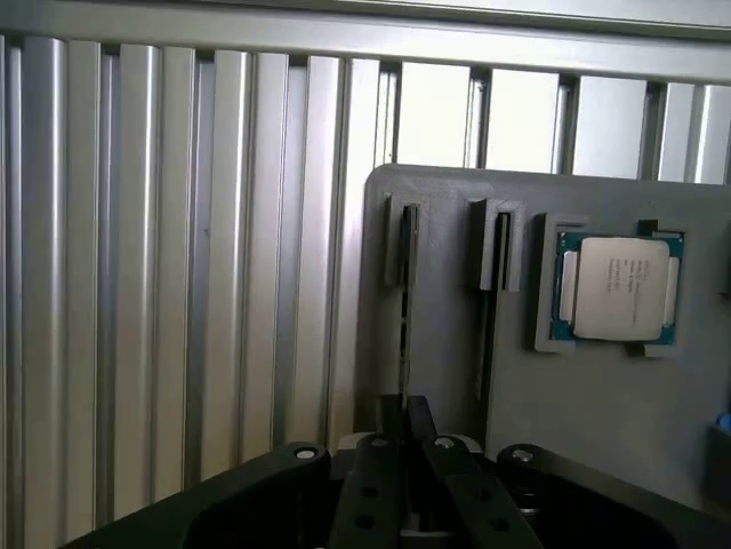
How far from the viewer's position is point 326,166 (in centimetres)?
19.7

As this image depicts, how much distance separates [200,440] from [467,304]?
13.5 cm

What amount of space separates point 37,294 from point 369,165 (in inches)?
6.22

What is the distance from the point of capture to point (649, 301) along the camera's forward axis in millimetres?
183

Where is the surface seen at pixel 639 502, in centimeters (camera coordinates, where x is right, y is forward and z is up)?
(5.0, 8.2, -4.1)

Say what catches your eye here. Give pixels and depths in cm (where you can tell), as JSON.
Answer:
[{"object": "tabletop", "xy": [171, 286], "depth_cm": 19.8}, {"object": "ram", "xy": [402, 309]}, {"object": "grey holder", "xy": [594, 423], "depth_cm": 20.1}]

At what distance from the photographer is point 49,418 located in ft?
0.657

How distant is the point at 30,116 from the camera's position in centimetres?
19.2

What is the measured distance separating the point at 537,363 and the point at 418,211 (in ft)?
0.292

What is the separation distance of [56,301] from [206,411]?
0.082 metres

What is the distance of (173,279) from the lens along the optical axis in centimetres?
19.8

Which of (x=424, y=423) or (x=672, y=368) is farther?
(x=672, y=368)

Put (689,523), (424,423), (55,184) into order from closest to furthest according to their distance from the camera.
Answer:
1. (689,523)
2. (424,423)
3. (55,184)

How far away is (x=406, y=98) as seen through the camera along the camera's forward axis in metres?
0.195

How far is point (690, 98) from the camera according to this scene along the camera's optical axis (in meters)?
0.200

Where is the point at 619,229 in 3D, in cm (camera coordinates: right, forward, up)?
(11.1, 19.5, 2.2)

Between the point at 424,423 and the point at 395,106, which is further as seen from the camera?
the point at 395,106

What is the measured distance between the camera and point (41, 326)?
0.650 feet
